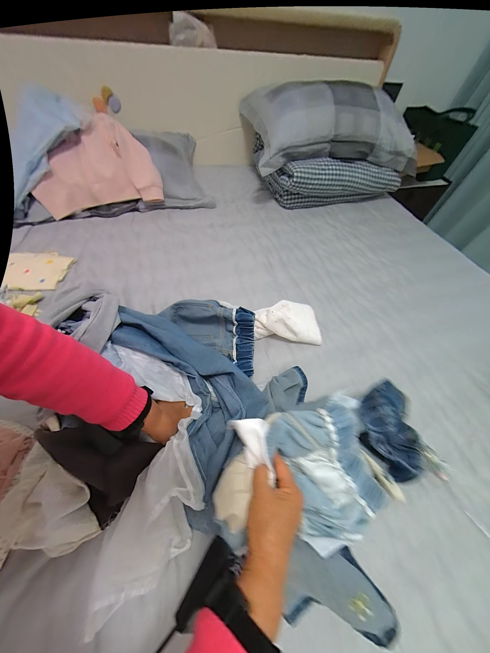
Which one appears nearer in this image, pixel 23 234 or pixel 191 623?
pixel 191 623

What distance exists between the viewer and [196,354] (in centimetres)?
44.6

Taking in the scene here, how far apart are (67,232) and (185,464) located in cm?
97.0

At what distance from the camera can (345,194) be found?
1011 mm

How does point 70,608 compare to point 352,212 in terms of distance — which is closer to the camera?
point 70,608

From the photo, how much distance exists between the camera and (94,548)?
1.105 feet

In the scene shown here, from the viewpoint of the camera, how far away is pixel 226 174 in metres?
1.135

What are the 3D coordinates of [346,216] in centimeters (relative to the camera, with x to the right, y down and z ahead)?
(49.1, -53.3, 101.3)

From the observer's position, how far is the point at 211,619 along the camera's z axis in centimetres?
18.0

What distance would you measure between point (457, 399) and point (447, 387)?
0.101 ft

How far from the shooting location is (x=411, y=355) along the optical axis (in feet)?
1.856

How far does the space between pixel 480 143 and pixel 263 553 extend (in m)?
2.354

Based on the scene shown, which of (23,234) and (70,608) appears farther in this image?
(23,234)

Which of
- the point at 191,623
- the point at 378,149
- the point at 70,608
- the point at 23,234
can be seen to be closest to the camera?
the point at 191,623

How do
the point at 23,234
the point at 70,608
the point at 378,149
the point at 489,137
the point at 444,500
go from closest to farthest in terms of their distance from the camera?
the point at 70,608
the point at 444,500
the point at 23,234
the point at 378,149
the point at 489,137

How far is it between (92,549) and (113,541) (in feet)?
0.325

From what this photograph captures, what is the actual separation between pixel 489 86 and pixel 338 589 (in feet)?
8.451

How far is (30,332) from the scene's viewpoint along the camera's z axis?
22.8 cm

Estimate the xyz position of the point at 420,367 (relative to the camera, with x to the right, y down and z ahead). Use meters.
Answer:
(0.460, 0.107, 0.550)

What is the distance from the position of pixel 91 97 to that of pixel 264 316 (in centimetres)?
128.9

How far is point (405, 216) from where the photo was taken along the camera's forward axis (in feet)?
3.158

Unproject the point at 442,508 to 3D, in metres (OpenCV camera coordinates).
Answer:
(0.364, 0.337, 0.387)

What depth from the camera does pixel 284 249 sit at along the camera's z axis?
816mm
